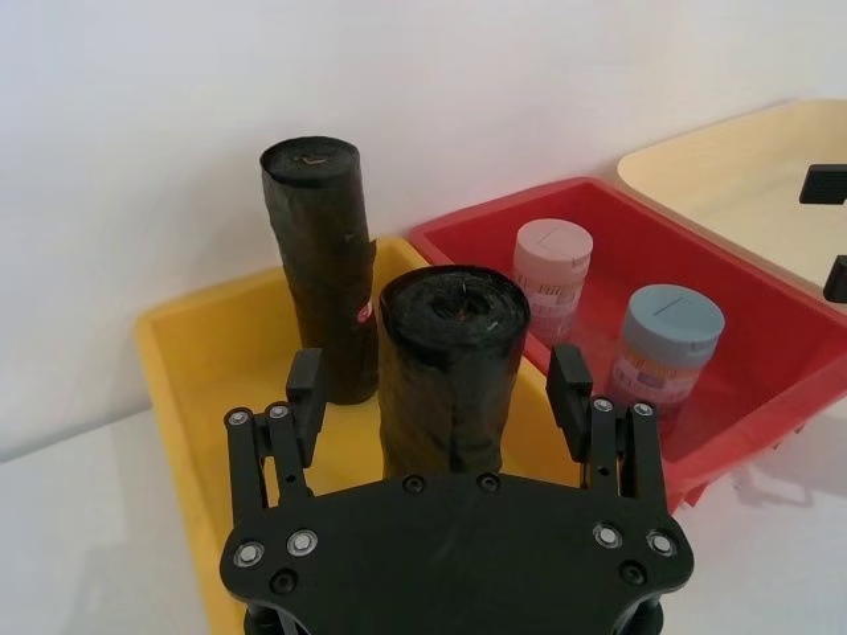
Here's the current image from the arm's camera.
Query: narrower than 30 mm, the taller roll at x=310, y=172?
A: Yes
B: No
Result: B: No
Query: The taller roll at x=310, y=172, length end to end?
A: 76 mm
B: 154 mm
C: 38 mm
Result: B: 154 mm
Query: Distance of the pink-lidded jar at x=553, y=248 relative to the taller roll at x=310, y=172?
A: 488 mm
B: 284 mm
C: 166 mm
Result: C: 166 mm
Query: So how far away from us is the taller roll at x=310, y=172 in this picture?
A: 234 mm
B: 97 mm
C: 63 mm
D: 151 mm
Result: A: 234 mm
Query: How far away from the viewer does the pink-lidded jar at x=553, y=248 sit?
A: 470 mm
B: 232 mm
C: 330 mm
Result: C: 330 mm
